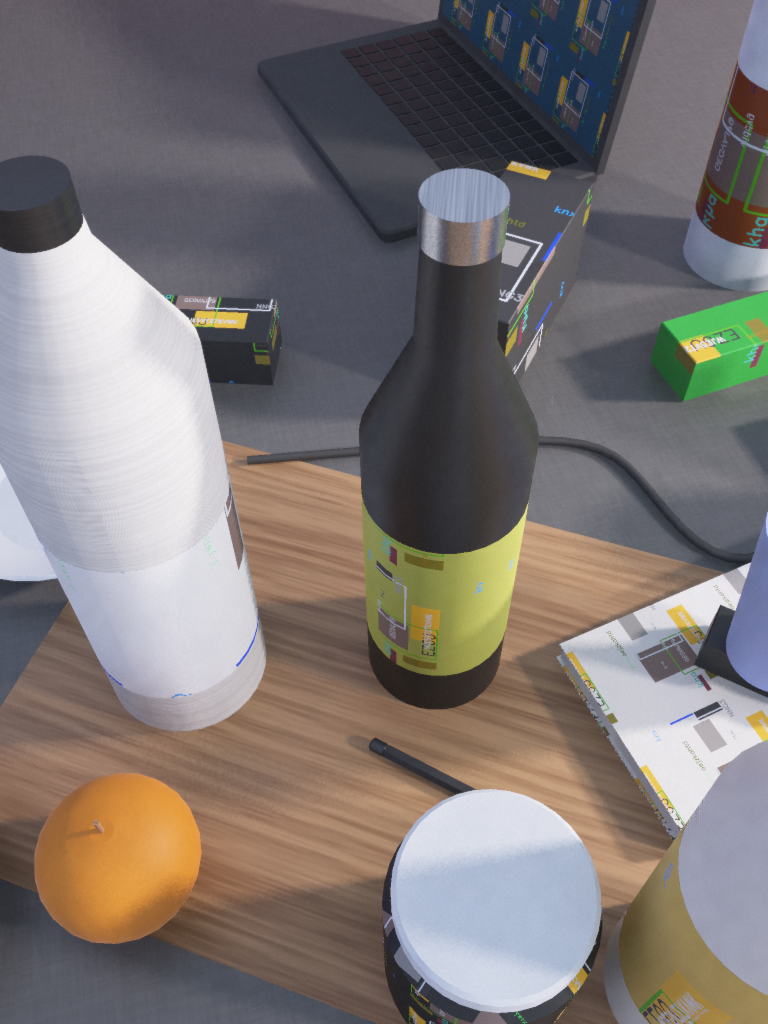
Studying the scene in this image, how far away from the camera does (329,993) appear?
444mm

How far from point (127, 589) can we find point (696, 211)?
1.794 feet

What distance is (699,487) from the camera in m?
0.625

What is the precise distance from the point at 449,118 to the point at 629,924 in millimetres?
709

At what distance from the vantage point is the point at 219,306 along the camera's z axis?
67.5 centimetres

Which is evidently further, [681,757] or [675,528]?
[675,528]

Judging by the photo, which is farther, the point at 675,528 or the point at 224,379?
the point at 224,379

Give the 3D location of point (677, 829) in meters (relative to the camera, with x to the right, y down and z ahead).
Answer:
(0.147, 0.159, 0.481)

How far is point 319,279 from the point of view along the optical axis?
75.6cm

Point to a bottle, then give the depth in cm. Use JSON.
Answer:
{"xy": [447, 461], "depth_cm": 37.4}

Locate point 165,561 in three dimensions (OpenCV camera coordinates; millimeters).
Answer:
(-92, 21, 404)

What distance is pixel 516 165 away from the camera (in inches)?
27.32

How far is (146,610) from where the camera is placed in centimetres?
42.6

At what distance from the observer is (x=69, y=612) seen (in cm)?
57.1

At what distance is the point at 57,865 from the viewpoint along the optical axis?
41.9cm

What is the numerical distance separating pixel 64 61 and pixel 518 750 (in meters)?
0.833

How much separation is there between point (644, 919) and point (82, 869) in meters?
0.235

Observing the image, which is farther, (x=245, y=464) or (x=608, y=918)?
(x=245, y=464)
